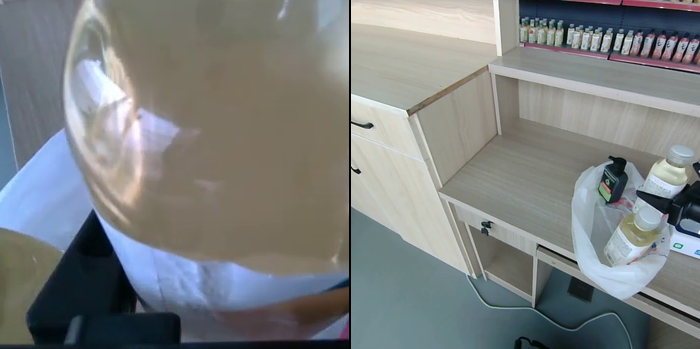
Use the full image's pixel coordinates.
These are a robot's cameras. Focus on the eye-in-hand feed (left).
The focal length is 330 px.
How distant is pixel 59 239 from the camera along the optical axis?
25.5 cm

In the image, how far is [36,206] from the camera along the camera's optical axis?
0.245 meters

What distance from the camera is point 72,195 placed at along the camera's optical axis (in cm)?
25.8

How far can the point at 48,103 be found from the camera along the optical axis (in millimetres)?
385

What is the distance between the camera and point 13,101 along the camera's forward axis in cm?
39.4

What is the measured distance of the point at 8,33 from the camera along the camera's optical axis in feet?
1.582

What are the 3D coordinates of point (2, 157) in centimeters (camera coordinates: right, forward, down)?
(-66.3, 132.2, -6.7)

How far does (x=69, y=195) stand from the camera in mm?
257

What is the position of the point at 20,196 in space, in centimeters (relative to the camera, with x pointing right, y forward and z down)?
(-10.9, 24.2, 1.6)

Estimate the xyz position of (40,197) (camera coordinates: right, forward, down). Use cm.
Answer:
(-9.7, 24.7, 1.7)

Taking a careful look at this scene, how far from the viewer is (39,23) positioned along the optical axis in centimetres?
48.6

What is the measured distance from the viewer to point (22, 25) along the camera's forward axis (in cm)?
49.0

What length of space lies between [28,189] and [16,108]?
0.594ft
